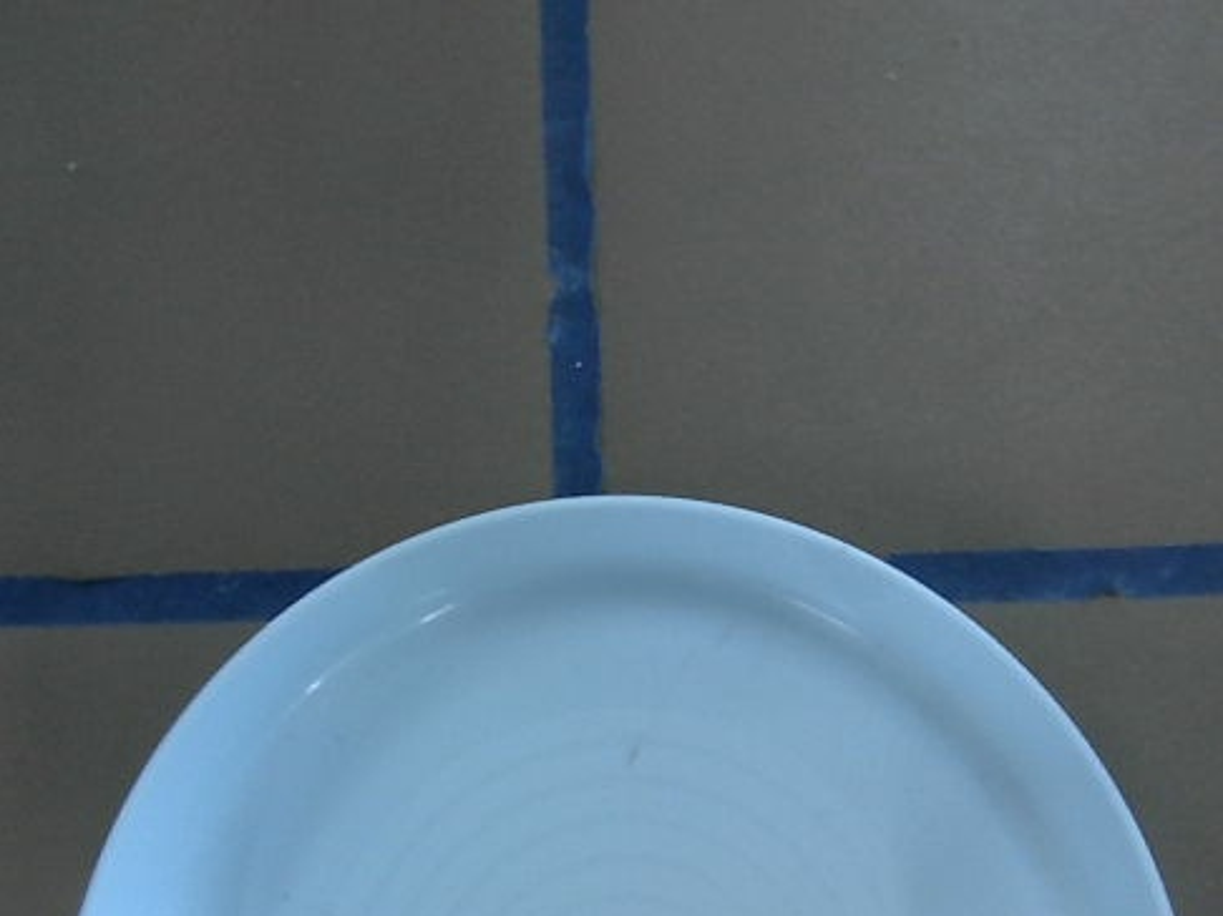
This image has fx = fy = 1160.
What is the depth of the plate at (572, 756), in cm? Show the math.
Real size ≈ 17.8 cm
Opposite edges: (104, 851), (1146, 851)
Apparent size = 1146 − 104 = 1042 px
Depth = focal length × real size ÷ apparent size = 1160 × 17.8 ÷ 1042 = 19.8 cm
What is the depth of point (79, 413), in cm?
23.4
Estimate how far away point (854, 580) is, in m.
0.204
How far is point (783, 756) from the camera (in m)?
0.212
